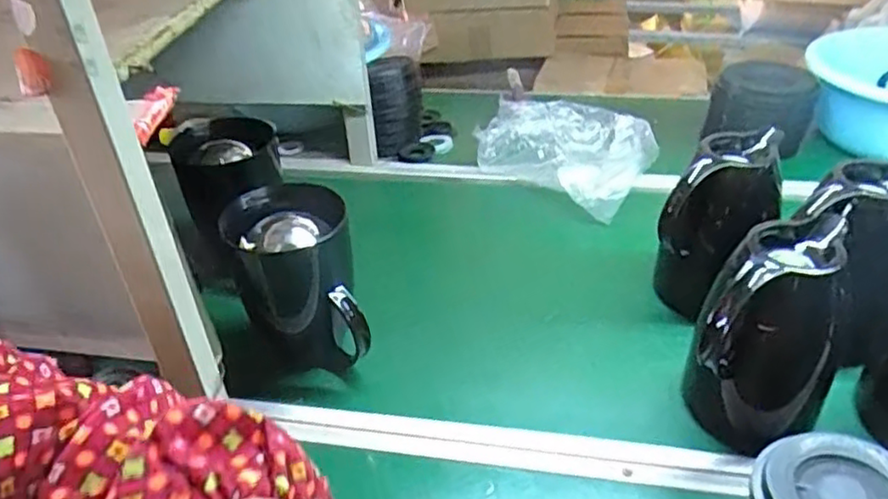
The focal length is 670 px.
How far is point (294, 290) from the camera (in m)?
0.66
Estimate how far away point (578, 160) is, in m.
1.03
